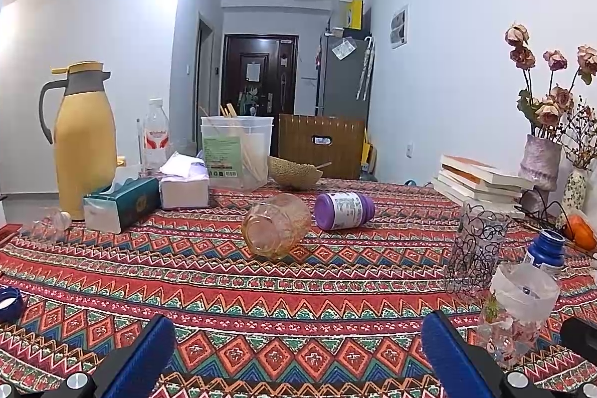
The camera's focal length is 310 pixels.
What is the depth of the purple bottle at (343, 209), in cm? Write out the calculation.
Real size: about 6.1 cm
Opposite edges: (342, 192), (345, 228)
Size in pixels = sqrt((345 - 342)^2 + (228 - 192)^2) = 36 px
Depth = focal length * real size / size in pixels = 310 * 6.1 / 36 = 52.5 cm
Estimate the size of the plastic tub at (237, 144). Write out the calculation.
Real size: about 15.9 cm
Opposite edges: (203, 153), (268, 153)
Size in pixels = 268 - 203 = 65 px
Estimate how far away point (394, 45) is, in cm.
222.2
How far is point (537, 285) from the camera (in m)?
0.23
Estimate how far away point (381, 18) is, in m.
2.46
